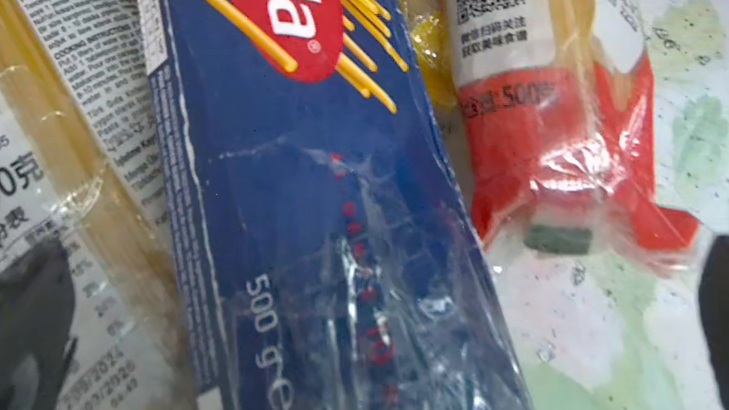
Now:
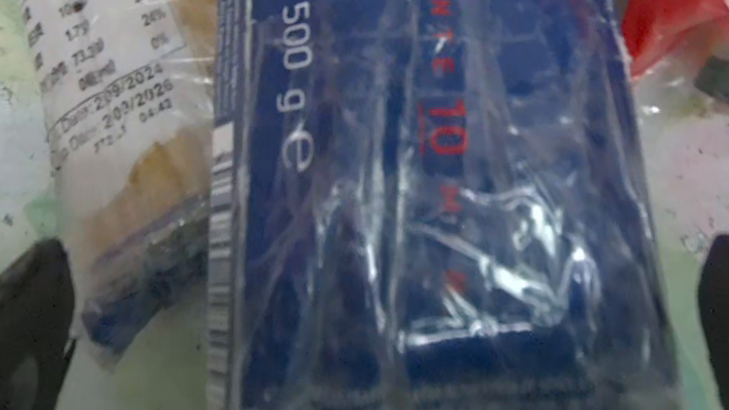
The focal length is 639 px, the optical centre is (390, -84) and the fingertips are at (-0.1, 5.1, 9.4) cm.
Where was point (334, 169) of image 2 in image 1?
[312, 400]
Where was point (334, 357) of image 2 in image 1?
out of view
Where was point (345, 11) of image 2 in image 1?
[296, 275]
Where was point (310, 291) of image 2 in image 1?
out of view
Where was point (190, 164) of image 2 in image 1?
out of view
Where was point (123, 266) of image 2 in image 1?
out of view
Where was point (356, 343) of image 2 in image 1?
out of view
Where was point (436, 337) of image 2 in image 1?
out of view
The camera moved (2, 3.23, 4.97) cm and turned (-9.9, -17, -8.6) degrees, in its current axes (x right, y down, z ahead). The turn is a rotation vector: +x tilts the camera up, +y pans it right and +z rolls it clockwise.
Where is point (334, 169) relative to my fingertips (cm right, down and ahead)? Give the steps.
Match in image 1: (312, 400)
Lens distortion: small
Without the rotation = (312, 400) rotated by (9.9, 17, 8.6) degrees = (444, 241)
Disparity in x = 444 - 334 = 110 px
Pixels from centre = 444 - 390 = 54 px
Depth = (focal length × move right - pixels from centre × move ahead) / disparity = (639 × 2 - 54 × 4.97) / 110 = (1278 - 268.38) / 110 = 1009.62 / 110 = 9.2 cm
Right of the camera ≈ -0.8 cm
Down from the camera ≈ 3.4 cm
Offset = (right, down, depth) - fingertips = (-0.8, 3.4, 9.2) - (-0.1, 5.1, 9.4) = (-0.7, -1.7, -0.2) cm
Between the fingers? maybe
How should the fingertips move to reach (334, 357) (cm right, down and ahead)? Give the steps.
Match in image 1: out of view, so can't triangulate
Depth ≈ 8.2 cm
Right of the camera ≈ -0.7 cm
Down from the camera ≈ 5.3 cm
Offset = (right, down, depth) - fingertips = (-0.7, 5.3, 8.2) - (-0.1, 5.1, 9.4) = (-0.6, 0.2, -1.2) cm
Between the fingers? yes
